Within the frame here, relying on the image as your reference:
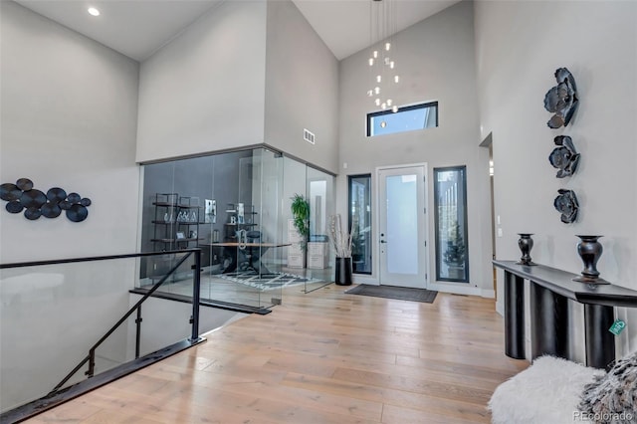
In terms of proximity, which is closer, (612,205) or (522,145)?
(612,205)

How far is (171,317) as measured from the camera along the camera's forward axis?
4879 mm

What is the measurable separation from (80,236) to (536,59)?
6579 millimetres

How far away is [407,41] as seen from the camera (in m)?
5.77

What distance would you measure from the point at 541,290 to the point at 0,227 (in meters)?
6.29

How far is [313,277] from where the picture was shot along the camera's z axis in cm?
619

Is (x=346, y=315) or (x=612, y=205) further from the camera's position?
(x=346, y=315)

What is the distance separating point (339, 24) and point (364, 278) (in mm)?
5039

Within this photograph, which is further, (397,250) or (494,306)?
(397,250)

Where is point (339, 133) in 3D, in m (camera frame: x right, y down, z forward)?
(0.49, -1.77, 6.40)

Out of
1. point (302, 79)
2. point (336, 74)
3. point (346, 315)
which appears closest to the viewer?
point (346, 315)

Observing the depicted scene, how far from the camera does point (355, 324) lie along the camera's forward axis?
3.46m

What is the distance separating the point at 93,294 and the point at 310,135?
15.1 ft

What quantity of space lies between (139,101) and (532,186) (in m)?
6.47

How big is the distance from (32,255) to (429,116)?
23.0ft

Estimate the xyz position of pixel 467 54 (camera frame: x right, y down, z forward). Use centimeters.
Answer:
(276, -293, 523)

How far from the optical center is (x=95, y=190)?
4.85 m

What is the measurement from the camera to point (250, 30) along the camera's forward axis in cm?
409

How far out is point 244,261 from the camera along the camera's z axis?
15.5ft

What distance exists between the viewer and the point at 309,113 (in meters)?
5.20

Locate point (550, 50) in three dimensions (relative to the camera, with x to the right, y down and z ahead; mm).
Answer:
(1988, -1384, 2412)

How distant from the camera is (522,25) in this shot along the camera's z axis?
9.78ft

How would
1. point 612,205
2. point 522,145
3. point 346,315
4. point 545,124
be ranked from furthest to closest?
1. point 346,315
2. point 522,145
3. point 545,124
4. point 612,205
